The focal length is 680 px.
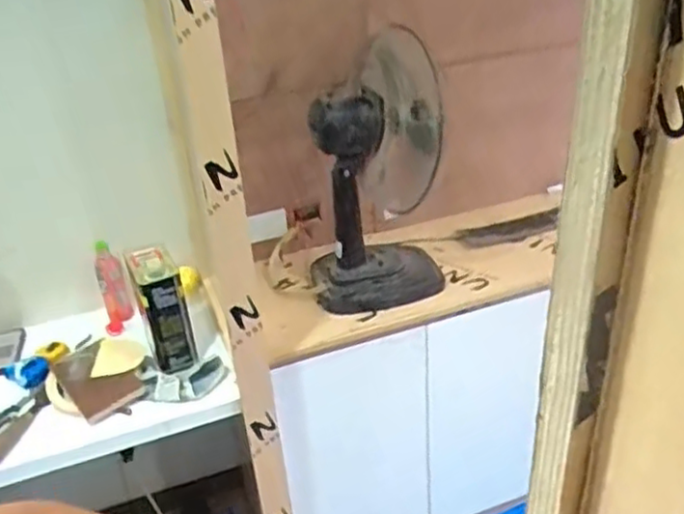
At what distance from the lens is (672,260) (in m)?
0.18

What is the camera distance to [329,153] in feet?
5.15

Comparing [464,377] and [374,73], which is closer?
[374,73]

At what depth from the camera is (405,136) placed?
1569mm

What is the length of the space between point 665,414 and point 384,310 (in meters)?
1.42

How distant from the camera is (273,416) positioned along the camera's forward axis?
1528 mm

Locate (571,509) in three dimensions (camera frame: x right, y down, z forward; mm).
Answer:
(86, 95, 255)

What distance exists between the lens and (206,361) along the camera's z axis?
1479 mm

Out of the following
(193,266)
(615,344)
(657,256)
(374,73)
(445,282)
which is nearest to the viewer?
(657,256)

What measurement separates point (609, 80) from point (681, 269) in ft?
0.17

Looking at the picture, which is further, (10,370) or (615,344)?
(10,370)

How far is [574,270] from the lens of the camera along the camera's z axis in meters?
0.21

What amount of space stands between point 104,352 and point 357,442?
2.115 feet

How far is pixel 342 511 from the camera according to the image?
1.73 meters

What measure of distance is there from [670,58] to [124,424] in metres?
1.43

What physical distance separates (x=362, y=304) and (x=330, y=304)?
78 mm

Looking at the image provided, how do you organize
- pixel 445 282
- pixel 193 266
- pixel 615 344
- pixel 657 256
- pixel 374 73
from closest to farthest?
1. pixel 657 256
2. pixel 615 344
3. pixel 374 73
4. pixel 445 282
5. pixel 193 266

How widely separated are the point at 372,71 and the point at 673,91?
4.358 ft

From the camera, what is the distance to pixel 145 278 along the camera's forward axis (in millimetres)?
1436

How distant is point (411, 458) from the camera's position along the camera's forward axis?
68.15 inches

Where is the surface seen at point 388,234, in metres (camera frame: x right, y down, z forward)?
(0.136, -0.066, 1.983)

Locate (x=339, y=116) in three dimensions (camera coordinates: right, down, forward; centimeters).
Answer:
(-0.7, -31.6, 152.4)
